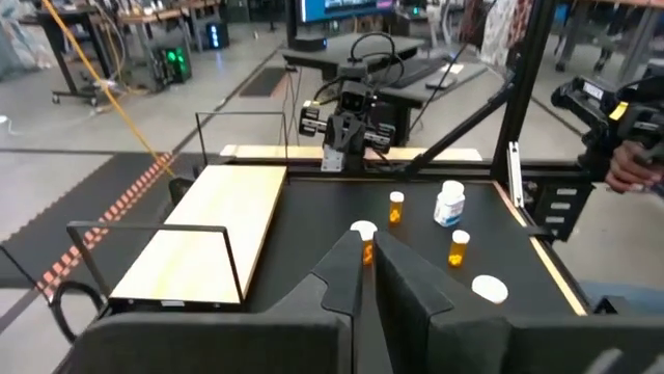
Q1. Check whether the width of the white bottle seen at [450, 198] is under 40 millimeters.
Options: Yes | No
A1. No

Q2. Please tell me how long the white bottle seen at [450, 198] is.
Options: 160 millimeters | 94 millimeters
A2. 94 millimeters

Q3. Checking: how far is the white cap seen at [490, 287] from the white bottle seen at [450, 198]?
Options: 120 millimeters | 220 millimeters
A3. 220 millimeters

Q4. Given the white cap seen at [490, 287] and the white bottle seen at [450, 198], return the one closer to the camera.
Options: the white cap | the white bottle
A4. the white cap

